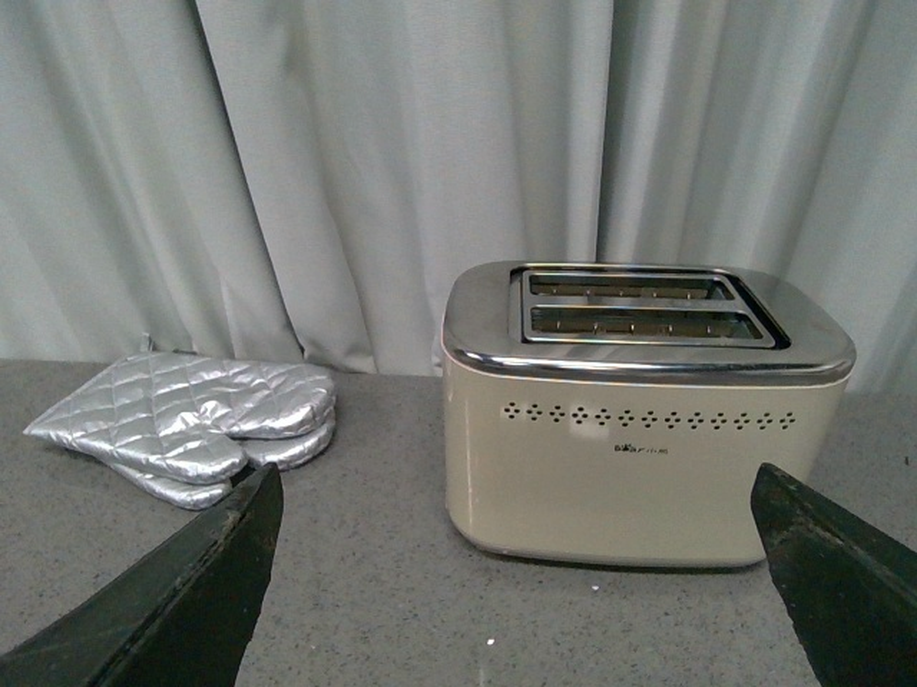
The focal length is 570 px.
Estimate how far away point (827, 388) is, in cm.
32.1
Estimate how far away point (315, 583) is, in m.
0.405
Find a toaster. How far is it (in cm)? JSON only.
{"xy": [619, 397], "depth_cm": 32.5}
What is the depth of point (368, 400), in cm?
59.6
